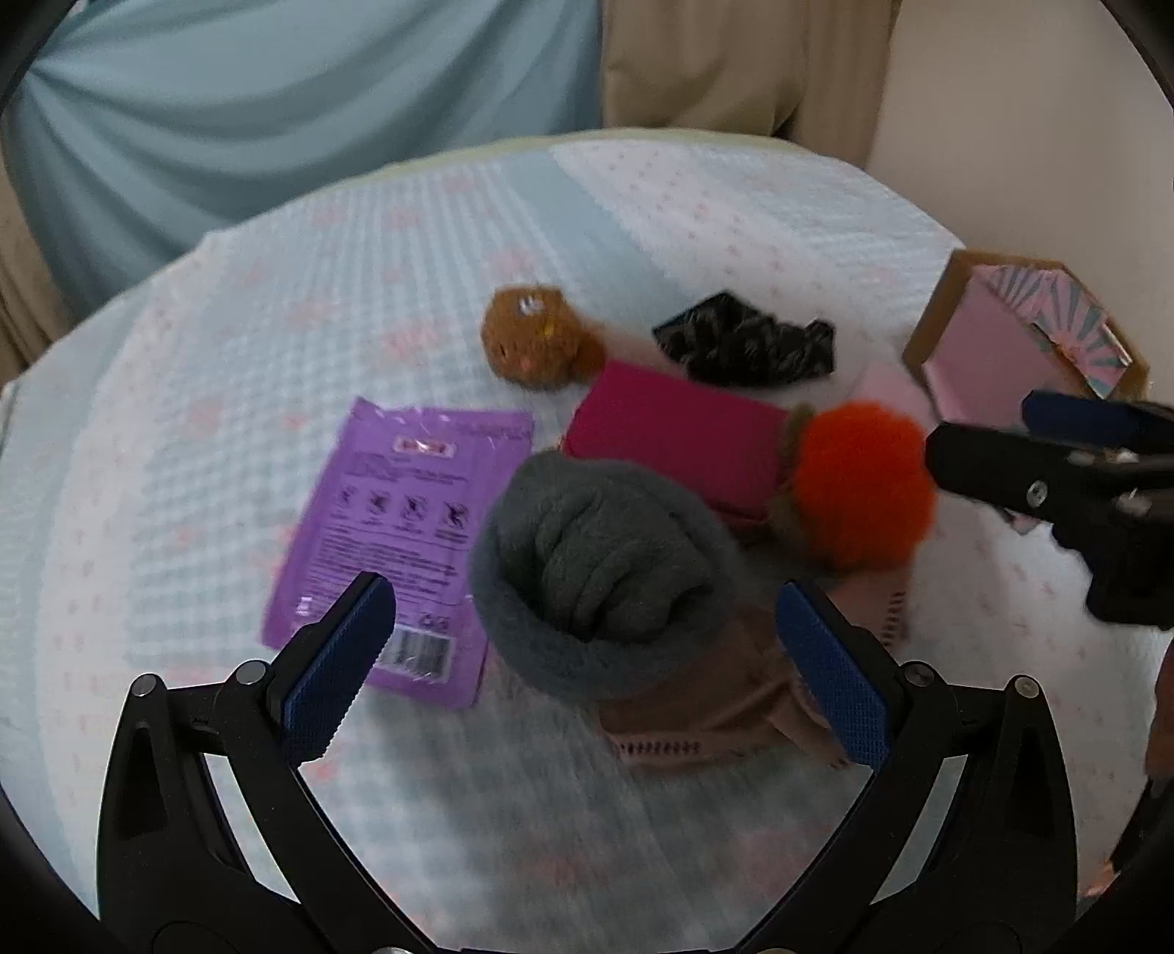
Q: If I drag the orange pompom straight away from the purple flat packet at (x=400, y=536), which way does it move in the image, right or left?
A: Right.
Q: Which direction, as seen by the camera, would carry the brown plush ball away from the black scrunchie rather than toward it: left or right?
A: Left.
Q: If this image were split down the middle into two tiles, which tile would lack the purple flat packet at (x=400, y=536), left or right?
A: Right.
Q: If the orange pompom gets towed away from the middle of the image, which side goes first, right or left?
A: Right.
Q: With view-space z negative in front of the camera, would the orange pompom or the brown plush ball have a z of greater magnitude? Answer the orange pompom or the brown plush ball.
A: The brown plush ball.
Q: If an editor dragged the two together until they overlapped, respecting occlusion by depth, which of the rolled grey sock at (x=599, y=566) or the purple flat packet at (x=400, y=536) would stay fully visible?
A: The rolled grey sock.
